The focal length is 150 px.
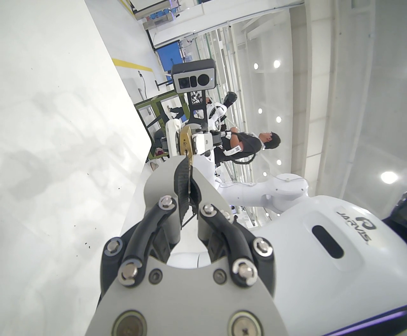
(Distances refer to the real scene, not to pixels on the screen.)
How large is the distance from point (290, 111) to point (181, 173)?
15.399 feet

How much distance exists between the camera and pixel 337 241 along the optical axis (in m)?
0.254

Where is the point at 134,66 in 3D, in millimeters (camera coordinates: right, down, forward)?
(-1113, -1987, 2833)

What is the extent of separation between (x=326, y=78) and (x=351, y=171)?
1.837 meters

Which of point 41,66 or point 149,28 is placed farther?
point 149,28

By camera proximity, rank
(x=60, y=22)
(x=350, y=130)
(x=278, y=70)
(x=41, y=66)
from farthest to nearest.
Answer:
(x=278, y=70) > (x=350, y=130) > (x=60, y=22) > (x=41, y=66)

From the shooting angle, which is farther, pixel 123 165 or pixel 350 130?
pixel 350 130

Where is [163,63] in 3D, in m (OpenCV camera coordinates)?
(-0.977, -3.640, 5.094)

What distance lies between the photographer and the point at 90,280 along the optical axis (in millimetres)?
227

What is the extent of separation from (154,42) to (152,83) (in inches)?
75.46

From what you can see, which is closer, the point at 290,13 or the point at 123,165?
the point at 123,165

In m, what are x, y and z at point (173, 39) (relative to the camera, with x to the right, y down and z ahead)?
(-0.536, -3.829, 4.285)

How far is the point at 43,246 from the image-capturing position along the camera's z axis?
17.6 cm

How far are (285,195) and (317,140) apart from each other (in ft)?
12.804

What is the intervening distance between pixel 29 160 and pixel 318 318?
0.488 metres

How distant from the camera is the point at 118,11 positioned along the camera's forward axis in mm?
2740

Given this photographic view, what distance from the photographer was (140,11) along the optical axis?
12.191ft

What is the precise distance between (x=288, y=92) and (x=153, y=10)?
408.9cm

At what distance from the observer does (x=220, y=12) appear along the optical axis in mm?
3594

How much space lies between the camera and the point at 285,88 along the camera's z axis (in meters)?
3.698

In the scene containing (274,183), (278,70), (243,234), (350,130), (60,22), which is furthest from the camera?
(278,70)

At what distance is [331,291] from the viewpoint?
0.218m

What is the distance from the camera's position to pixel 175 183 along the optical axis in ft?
0.344
